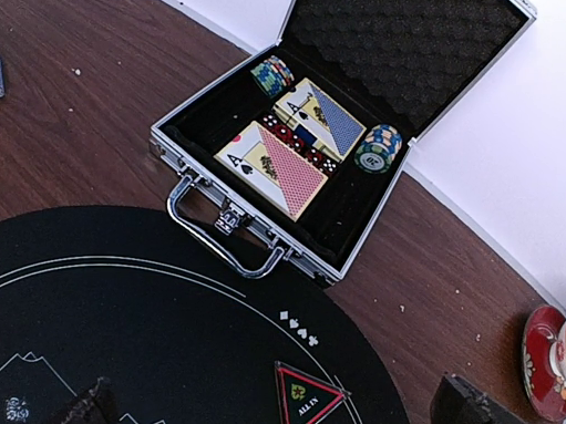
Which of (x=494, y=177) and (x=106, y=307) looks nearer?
(x=106, y=307)

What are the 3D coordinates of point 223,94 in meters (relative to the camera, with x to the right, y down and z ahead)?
(-0.059, -0.116, 0.357)

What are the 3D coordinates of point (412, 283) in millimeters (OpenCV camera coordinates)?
(133, 74, 366)

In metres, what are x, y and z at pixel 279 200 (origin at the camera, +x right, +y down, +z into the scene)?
(-0.003, -0.009, 0.322)

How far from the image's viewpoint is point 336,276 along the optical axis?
302 mm

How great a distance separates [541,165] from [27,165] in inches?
21.18

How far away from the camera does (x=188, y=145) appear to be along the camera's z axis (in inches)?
11.87

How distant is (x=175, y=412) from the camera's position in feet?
0.771

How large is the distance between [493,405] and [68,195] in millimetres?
315

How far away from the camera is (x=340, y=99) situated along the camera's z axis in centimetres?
40.6

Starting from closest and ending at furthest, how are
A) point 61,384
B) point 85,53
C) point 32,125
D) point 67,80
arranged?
point 61,384 → point 32,125 → point 67,80 → point 85,53

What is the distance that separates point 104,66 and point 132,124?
0.089 m

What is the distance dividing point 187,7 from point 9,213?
378mm

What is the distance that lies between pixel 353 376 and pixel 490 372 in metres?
0.184

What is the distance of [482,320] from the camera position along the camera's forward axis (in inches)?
14.95

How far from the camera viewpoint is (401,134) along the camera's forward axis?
40.9 cm

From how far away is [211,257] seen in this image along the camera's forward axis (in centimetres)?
30.1

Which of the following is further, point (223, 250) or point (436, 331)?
point (436, 331)

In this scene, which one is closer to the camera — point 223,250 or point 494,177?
point 223,250

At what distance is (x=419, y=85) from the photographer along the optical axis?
368 mm

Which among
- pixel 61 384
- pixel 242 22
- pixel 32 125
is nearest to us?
pixel 61 384

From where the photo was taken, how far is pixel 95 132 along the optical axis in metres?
0.315

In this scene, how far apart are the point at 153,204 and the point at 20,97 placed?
0.186 m
